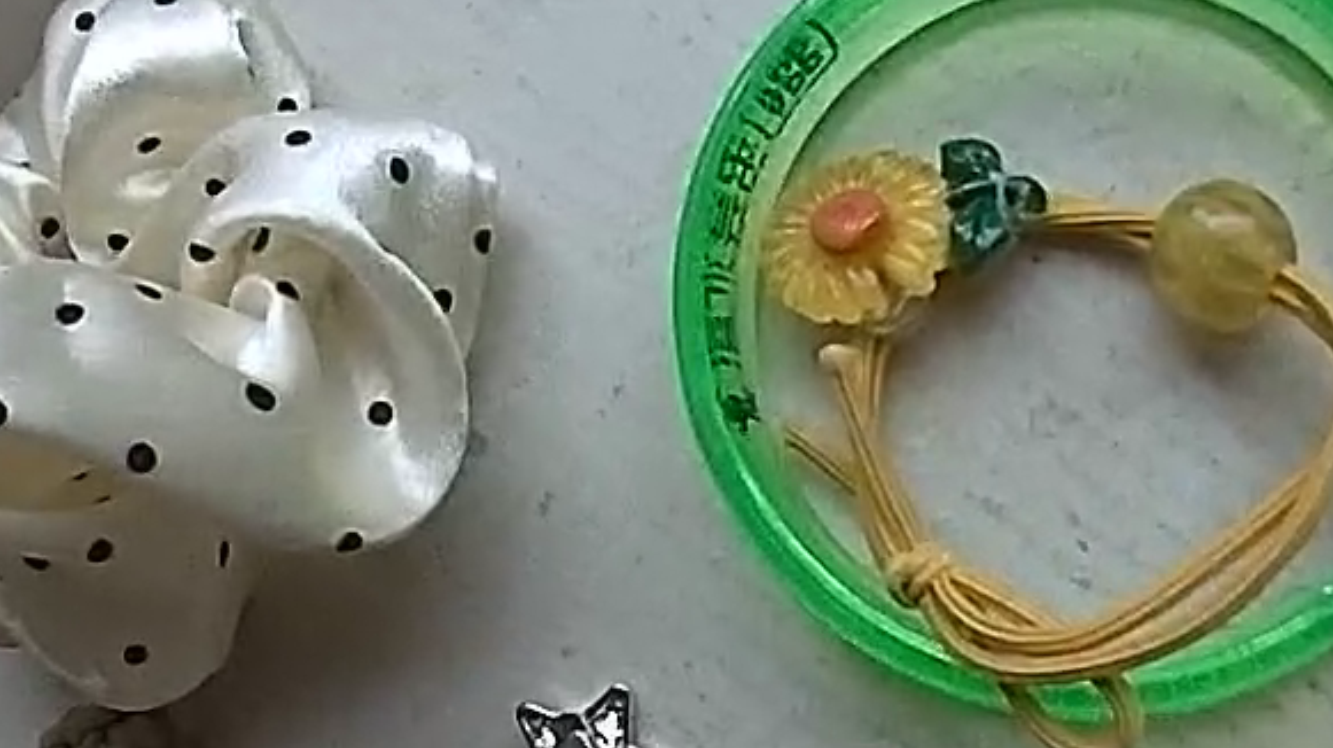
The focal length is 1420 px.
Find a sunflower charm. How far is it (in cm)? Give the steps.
Pixel: (856, 244)
Endpoints: (765, 239), (953, 239)
Span in the image = 953 - 765 = 188 px
True span ~ 1.8 cm
Distance = focal length * true span / span in the image = 1420 * 1.8 / 188 = 13.6 cm
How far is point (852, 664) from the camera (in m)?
0.136
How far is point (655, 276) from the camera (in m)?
0.143
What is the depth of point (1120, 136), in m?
0.128
